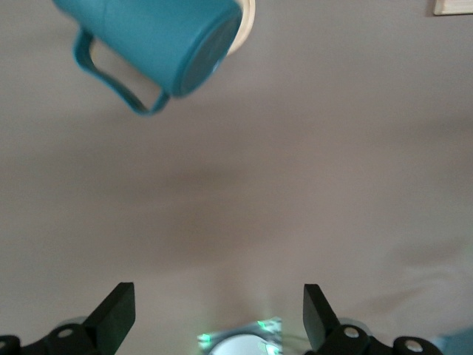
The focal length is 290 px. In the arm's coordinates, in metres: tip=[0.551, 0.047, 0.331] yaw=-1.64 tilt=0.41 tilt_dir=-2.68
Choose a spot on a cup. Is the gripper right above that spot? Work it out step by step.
Cup: pixel (159, 41)
Spot straight below the gripper: (186, 133)
Gap right in the image ≈ -0.020 m
Gap up in the image ≈ 0.130 m
Image right, in the arm's axes = (cos(yaw), sin(yaw)) = (cos(-1.64), sin(-1.64)) = (-0.069, -0.998)
Image up, in the arm's axes = (-sin(yaw), cos(yaw)) = (0.998, -0.069)
Move = gap right × image right + gap up × image up = -0.020 × (-0.069, -0.998) + 0.130 × (0.998, -0.069) = (0.131, 0.011) m
New position = tip + move = (0.551, 0.047) + (0.131, 0.011) = (0.682, 0.058) m
Length of the move = √(0.131² + 0.011²) = 0.131 m
Lined up (within 0.02 m)? 0.131 ≥ 0.02, so no
